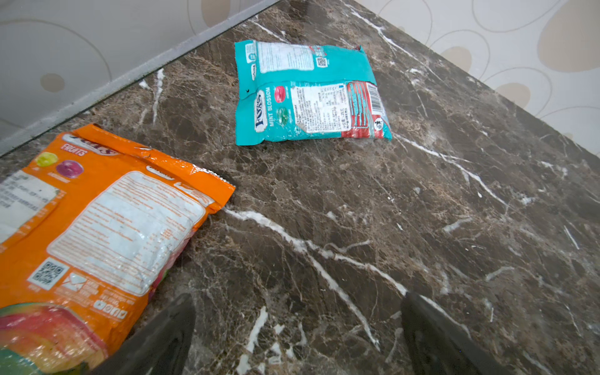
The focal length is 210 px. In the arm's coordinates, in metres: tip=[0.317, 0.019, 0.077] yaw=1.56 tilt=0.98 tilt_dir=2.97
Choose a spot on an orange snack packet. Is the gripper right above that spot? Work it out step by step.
Orange snack packet: at (98, 227)
Going straight down, the gripper lands at: (276, 306)
Gap right in the picture ~ -0.112 m
Gap up in the picture ~ 0.039 m
Picture right, in the arm's axes = (cos(yaw), sin(yaw)) = (cos(1.56), sin(1.56)) = (0.011, 1.000)
Picture up, in the arm's axes = (-sin(yaw), cos(yaw)) = (-1.000, 0.011)
Move = gap right * picture right + gap up * picture up = -0.112 * (0.011, 1.000) + 0.039 * (-1.000, 0.011) = (-0.040, -0.112) m
New position = tip + move = (0.317, 0.019) + (-0.040, -0.112) = (0.277, -0.093) m
Length of the move = sqrt((-0.040)**2 + (-0.112)**2) = 0.119 m
Lined up (within 0.02 m)? 0.119 >= 0.02, so no
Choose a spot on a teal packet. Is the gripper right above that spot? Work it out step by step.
Teal packet: at (308, 98)
Going straight down, the gripper lands at: (276, 306)
Gap right in the picture ~ 0.021 m
Gap up in the picture ~ 0.176 m
Picture right, in the arm's axes = (cos(yaw), sin(yaw)) = (cos(1.56), sin(1.56)) = (0.011, 1.000)
Picture up, in the arm's axes = (-sin(yaw), cos(yaw)) = (-1.000, 0.011)
Move = gap right * picture right + gap up * picture up = 0.021 * (0.011, 1.000) + 0.176 * (-1.000, 0.011) = (-0.176, 0.023) m
New position = tip + move = (0.317, 0.019) + (-0.176, 0.023) = (0.141, 0.042) m
Length of the move = sqrt((-0.176)**2 + 0.023**2) = 0.177 m
Lined up (within 0.02 m)? 0.177 >= 0.02, so no
